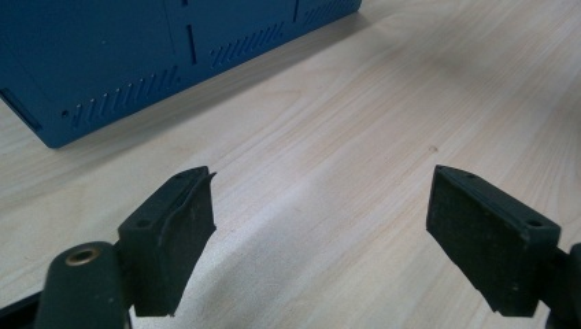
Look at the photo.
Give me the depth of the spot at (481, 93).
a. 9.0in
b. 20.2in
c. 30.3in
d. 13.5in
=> a
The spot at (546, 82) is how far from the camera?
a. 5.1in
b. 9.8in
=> b
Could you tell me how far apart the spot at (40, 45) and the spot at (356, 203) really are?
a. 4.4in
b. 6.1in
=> b
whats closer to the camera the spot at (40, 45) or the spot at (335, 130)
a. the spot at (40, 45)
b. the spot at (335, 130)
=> a
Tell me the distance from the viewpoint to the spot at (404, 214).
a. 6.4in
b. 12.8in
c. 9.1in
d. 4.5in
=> a
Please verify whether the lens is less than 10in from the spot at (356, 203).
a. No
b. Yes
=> b
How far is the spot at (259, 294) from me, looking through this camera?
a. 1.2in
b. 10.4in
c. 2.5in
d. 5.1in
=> d
